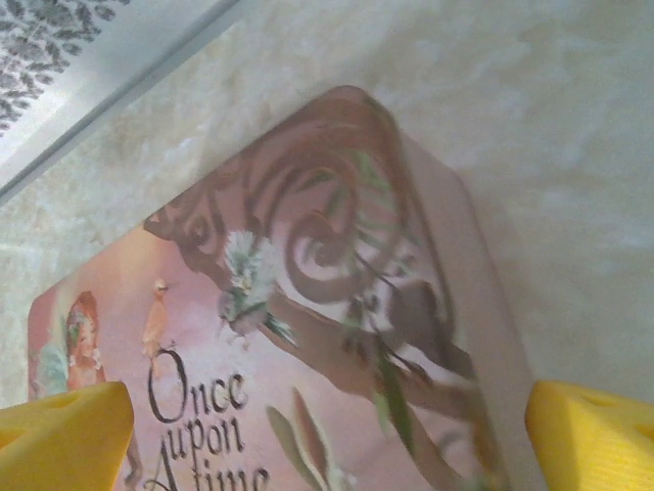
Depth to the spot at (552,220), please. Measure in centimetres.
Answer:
Roughly 15.6 cm
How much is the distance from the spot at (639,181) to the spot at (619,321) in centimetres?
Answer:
Roughly 5.0 cm
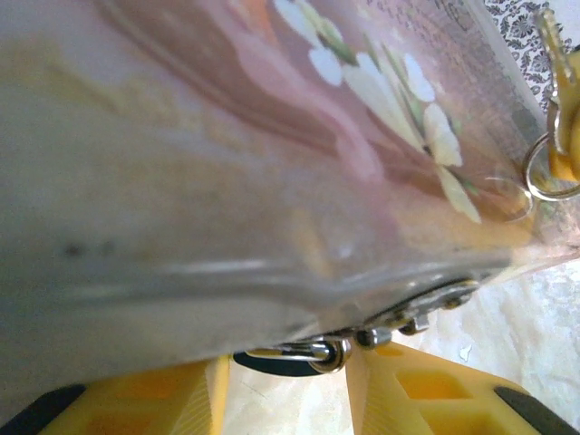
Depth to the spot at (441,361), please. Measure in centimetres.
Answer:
Roughly 7.5 cm
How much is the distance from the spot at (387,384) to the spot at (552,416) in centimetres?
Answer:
Roughly 2.6 cm
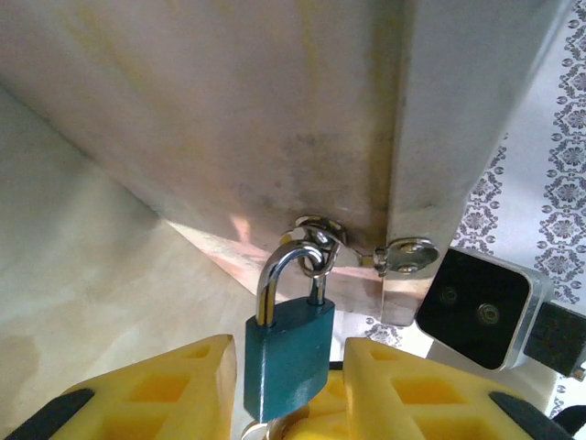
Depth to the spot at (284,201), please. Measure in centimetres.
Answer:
Roughly 8.3 cm
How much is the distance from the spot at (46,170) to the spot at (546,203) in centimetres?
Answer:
Roughly 70.8 cm
